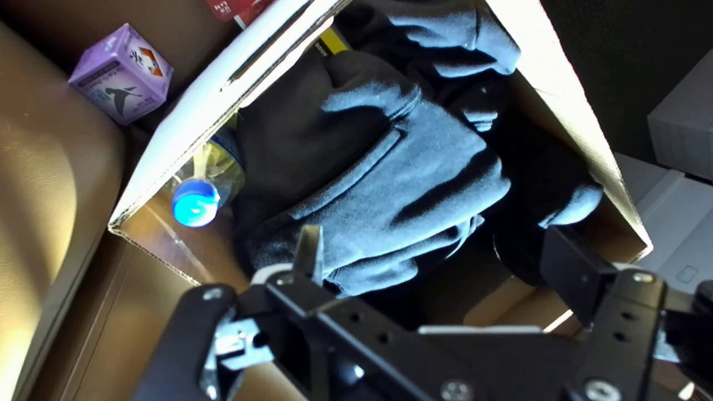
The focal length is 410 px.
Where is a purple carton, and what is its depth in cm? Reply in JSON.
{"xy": [122, 75], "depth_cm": 39.3}
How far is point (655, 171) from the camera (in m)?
1.525
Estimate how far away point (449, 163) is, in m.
0.354
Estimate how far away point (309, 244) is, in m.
0.140
